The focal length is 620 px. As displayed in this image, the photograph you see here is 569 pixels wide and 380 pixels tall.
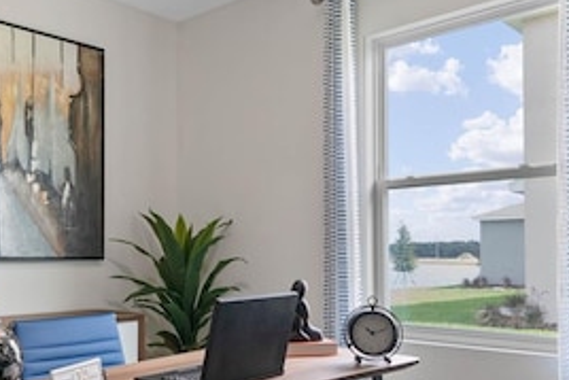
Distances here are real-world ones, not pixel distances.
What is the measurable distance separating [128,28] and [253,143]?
108 cm

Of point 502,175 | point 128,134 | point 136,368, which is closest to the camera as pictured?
point 136,368

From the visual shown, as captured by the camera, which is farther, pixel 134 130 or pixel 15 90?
pixel 134 130

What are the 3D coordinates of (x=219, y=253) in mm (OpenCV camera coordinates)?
(-421, 408, 3912)

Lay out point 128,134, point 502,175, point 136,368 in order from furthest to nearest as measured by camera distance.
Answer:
point 128,134, point 502,175, point 136,368

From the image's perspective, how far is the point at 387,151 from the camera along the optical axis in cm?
346

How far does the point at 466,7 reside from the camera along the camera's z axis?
3215 millimetres

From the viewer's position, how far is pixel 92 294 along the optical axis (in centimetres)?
354

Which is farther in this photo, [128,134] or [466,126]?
[128,134]

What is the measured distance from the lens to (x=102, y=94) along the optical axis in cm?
374

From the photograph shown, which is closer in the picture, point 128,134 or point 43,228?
point 43,228

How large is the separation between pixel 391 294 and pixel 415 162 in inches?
26.6

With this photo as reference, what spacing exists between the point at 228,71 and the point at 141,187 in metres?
0.90

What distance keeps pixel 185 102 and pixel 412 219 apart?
5.75 feet

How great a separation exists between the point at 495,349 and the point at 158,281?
2002 mm

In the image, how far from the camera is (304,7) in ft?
12.3

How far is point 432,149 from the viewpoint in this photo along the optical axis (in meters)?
3.32

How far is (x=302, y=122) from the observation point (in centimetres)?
367

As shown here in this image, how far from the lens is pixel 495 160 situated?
3.13 m

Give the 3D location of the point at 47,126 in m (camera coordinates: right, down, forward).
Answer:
(-1.31, -0.35, 3.37)

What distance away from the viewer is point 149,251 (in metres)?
3.93

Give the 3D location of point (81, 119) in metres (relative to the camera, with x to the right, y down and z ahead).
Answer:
(-1.19, -0.40, 3.58)

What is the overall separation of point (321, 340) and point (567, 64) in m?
1.43
